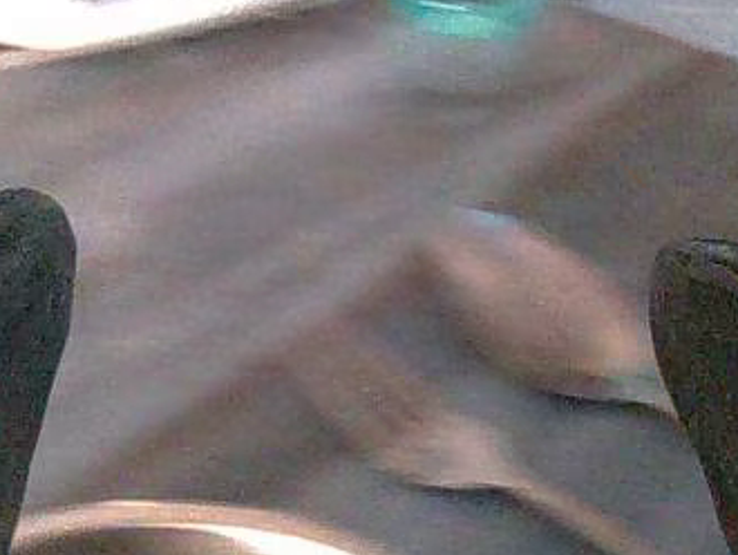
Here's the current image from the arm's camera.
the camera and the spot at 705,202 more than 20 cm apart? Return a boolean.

True

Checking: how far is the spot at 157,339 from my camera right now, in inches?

10.3 in

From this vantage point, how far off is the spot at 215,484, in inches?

8.6 in

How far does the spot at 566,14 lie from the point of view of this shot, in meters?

0.450 m

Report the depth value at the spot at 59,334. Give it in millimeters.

99 mm

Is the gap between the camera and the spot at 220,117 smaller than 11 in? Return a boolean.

False

